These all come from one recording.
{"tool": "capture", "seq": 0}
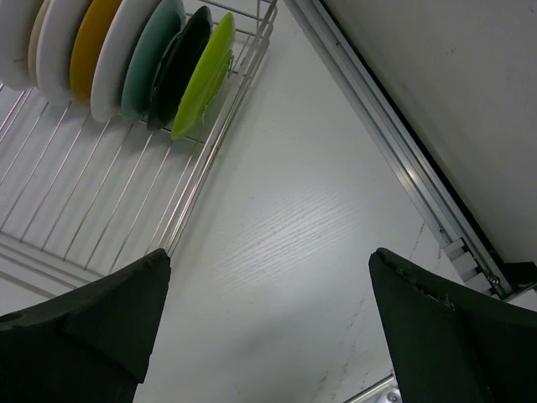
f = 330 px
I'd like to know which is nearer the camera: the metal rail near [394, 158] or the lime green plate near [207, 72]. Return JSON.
{"answer": "lime green plate"}
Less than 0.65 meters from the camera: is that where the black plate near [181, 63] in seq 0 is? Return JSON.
{"answer": true}
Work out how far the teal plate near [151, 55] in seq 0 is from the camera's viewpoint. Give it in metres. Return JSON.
{"answer_m": 0.315}
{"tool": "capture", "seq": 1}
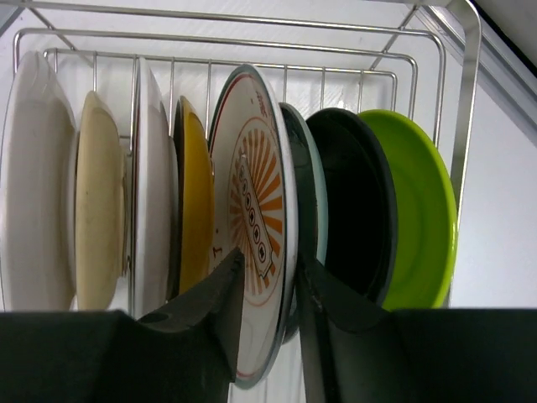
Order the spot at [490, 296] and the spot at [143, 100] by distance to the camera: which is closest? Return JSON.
{"answer": "spot at [143, 100]"}
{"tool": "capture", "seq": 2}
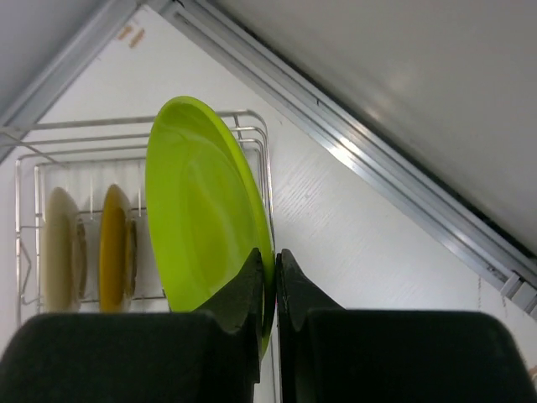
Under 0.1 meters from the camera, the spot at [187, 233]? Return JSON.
{"answer": false}
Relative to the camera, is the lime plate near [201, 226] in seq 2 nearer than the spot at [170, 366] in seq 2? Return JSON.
{"answer": false}
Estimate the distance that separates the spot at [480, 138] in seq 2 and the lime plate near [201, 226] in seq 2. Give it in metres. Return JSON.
{"answer_m": 0.293}
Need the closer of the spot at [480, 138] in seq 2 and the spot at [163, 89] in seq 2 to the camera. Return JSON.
{"answer": "spot at [480, 138] in seq 2"}
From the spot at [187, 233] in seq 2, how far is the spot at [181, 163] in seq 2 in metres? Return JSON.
{"answer_m": 0.046}
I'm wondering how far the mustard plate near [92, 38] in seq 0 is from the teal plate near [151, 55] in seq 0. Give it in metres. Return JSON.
{"answer_m": 0.060}
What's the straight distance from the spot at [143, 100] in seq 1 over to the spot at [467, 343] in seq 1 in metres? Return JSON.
{"answer_m": 0.140}
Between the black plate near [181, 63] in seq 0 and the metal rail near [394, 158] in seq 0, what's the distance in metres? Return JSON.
{"answer_m": 0.293}
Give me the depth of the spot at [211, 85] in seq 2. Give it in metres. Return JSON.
{"answer_m": 0.433}
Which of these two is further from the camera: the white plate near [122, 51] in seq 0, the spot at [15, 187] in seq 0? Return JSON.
{"answer": "spot at [15, 187] in seq 0"}
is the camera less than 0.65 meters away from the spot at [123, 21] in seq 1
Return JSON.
{"answer": true}
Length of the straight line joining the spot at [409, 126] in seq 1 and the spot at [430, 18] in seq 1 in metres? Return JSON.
{"answer_m": 0.175}
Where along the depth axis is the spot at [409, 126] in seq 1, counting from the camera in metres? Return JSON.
{"answer_m": 0.174}
